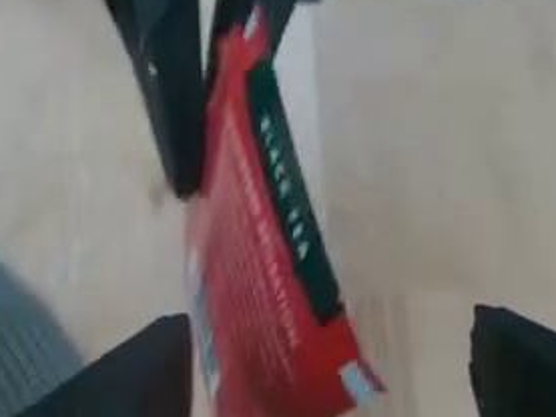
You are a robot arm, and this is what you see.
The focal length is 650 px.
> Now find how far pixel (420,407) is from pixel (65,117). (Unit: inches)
8.5
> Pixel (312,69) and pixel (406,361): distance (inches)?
5.9
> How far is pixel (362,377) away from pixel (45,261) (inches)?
8.9
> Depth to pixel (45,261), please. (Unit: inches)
10.8
